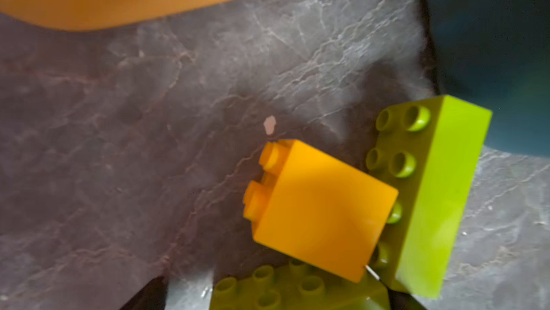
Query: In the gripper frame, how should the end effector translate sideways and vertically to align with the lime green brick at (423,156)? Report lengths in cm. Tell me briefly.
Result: Move 5.2 centimeters right and 5.4 centimeters up.
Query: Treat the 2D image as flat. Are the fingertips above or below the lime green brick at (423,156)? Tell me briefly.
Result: The fingertips appear below the lime green brick at (423,156) in the 2D image.
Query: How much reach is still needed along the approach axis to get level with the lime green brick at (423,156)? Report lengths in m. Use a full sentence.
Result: The lime green brick at (423,156) lies ahead of the gripper tips, along the gripper axis, by 0.007 meters.
